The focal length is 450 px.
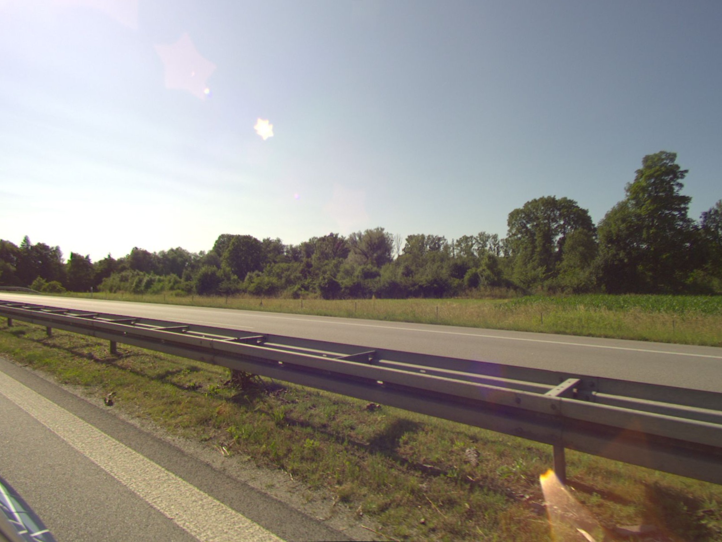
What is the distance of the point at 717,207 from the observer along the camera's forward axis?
56799mm

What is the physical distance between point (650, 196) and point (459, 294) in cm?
2305

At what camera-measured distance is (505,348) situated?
34.4 ft

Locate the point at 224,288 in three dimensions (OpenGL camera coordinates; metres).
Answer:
(-23.52, -2.94, -77.48)

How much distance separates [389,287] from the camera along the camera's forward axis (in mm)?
60414

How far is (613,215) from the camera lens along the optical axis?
173ft

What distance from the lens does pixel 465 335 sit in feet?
44.3

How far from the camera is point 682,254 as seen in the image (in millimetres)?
46958

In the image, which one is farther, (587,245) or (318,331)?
(587,245)

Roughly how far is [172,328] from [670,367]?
522 inches

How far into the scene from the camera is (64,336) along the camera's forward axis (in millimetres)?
10838

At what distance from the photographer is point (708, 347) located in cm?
1146

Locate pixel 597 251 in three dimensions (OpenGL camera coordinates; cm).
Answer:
(2957, 239, -5637)

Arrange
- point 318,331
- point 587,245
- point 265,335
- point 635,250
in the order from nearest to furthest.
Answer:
point 265,335, point 318,331, point 635,250, point 587,245

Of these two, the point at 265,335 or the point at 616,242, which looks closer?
the point at 265,335

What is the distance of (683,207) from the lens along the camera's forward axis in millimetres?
48749

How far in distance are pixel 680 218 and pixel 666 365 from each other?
167ft

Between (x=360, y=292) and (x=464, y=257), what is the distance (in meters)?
15.0

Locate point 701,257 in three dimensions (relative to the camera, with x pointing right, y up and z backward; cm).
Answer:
(3555, 134, -4715)

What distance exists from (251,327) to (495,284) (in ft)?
149

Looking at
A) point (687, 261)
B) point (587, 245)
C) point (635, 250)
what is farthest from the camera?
point (587, 245)

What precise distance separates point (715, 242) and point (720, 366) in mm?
50208
